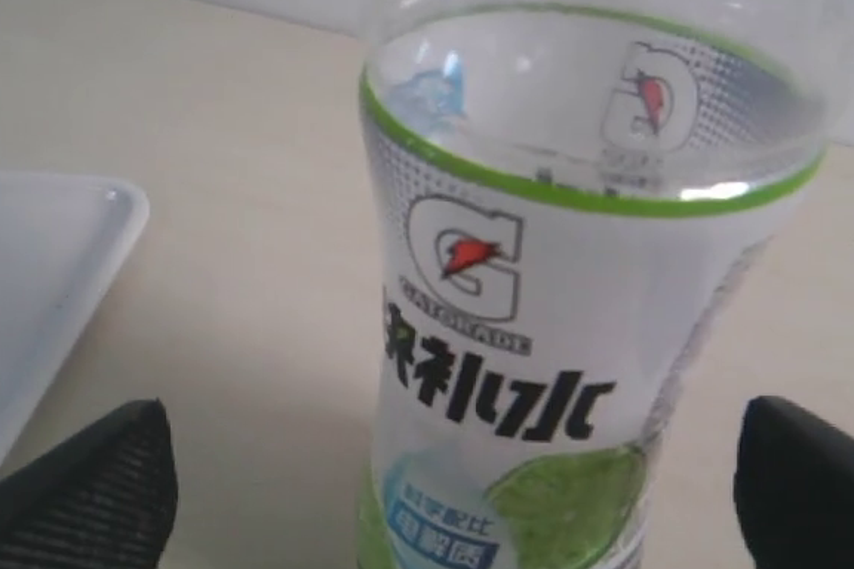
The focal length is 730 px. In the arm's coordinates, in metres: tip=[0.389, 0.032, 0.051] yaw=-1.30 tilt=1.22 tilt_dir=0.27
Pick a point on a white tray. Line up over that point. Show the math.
White tray: pixel (58, 236)
Going straight down, the gripper lands at: (457, 477)
Offset right in the picture ≈ -0.158 m
Offset up in the picture ≈ 0.163 m
Picture right, in the arm's axes = (cos(yaw), sin(yaw)) = (cos(-1.30), sin(-1.30)) = (0.267, -0.964)
Picture up, in the arm's axes = (-sin(yaw), cos(yaw)) = (0.964, 0.267)
Move = offset right × picture right + offset up × picture up = -0.158 × (0.267, -0.964) + 0.163 × (0.964, 0.267) = (0.115, 0.196) m
Target = tip + move = (0.389, 0.032) + (0.115, 0.196) = (0.504, 0.228) m
Distance to move = √(0.115² + 0.196²) = 0.227 m
Already lined up (within 0.02 m)? 0.227 ≥ 0.02, so no
